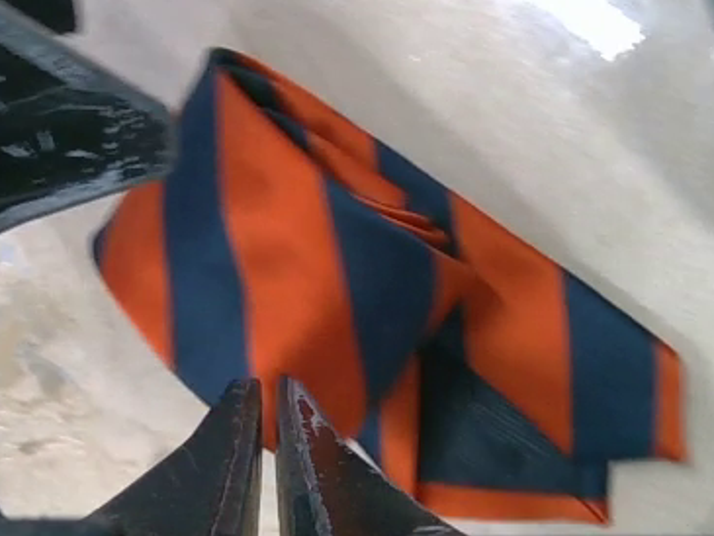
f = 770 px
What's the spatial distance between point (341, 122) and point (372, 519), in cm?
Roughly 14.2 centimetres.
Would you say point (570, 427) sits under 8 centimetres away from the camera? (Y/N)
N
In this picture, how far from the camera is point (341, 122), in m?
The depth is 0.207 metres.
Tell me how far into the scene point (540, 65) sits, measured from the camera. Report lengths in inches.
Close to 7.7 inches.
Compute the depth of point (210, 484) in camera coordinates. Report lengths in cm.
It's about 9.2 centimetres away.
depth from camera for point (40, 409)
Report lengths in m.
About 0.258 metres.
